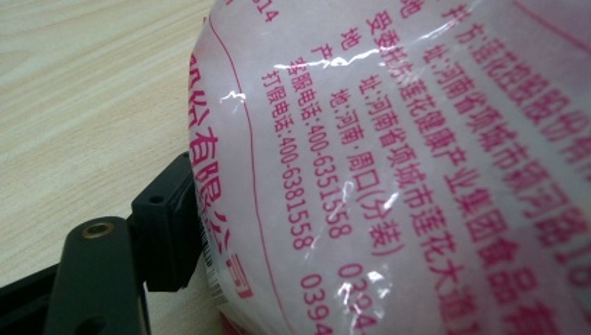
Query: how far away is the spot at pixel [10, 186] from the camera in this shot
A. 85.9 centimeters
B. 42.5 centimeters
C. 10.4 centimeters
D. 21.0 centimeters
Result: C.
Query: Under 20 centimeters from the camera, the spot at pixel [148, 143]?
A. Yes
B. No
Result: A.
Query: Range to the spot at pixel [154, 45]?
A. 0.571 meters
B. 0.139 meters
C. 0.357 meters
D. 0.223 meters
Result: B.
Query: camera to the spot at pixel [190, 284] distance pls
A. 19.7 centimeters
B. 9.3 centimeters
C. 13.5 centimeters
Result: B.
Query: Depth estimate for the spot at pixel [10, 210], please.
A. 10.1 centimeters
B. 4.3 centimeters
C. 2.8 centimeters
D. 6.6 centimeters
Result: A.
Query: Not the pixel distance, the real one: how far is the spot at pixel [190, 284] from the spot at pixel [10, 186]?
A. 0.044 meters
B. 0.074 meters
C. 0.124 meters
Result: B.
